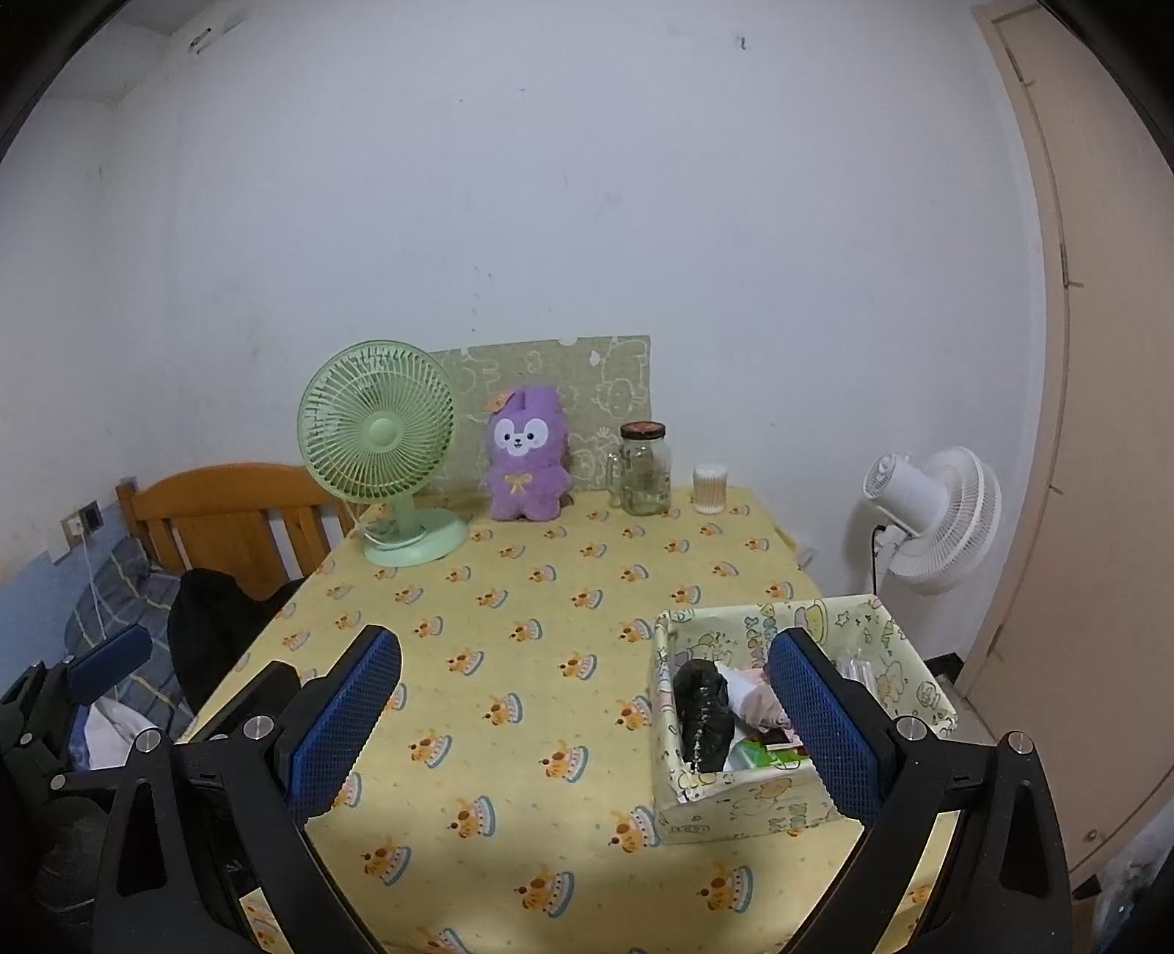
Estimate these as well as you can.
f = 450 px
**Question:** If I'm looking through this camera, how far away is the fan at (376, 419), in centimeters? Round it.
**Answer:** 50 cm

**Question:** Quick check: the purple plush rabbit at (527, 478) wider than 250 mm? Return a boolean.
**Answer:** False

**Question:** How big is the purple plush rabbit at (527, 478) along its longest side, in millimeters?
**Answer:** 221 mm

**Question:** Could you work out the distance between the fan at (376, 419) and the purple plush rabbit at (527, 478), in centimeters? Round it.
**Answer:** 27 cm

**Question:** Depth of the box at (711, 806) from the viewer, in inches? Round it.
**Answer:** 8 in

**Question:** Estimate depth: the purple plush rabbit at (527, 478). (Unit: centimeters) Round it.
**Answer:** 72 cm

